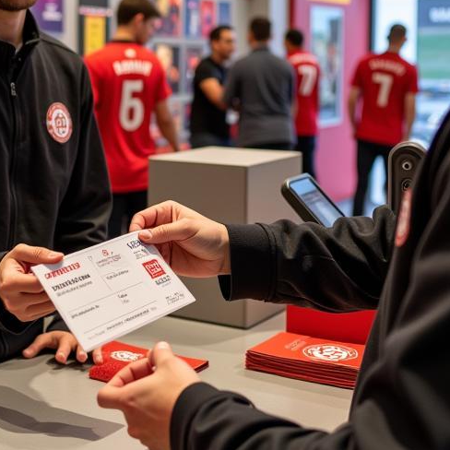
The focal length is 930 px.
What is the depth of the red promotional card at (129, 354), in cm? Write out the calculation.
Opposite edges: (88, 373), (207, 361)
Real size ≈ 24.6 cm
Apparent size = √((207 - 88)² + (373 - 361)²) = 120 px
Depth = focal length · real size / apparent size = 930 · 24.6 / 120 = 190.7 cm
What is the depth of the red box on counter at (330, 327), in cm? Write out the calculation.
Opposite edges: (285, 322), (371, 328)
Real size ≈ 18.7 cm
Apparent size = √((371 - 285)² + (328 - 322)²) = 86 px
Depth = focal length · real size / apparent size = 930 · 18.7 / 86 = 202.2 cm
